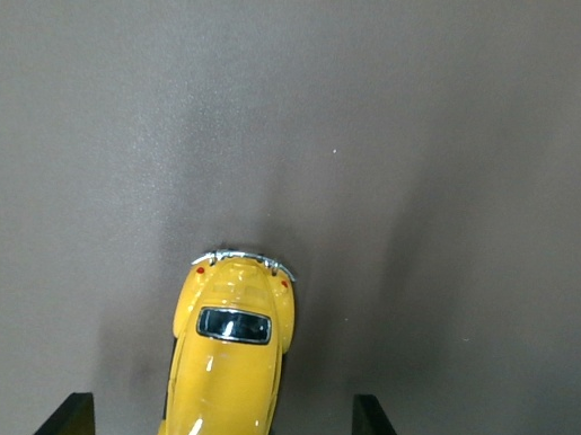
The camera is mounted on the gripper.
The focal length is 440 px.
<question>Under 3 cm from my fingertips to the car located at <228, 382>?</question>
<answer>yes</answer>
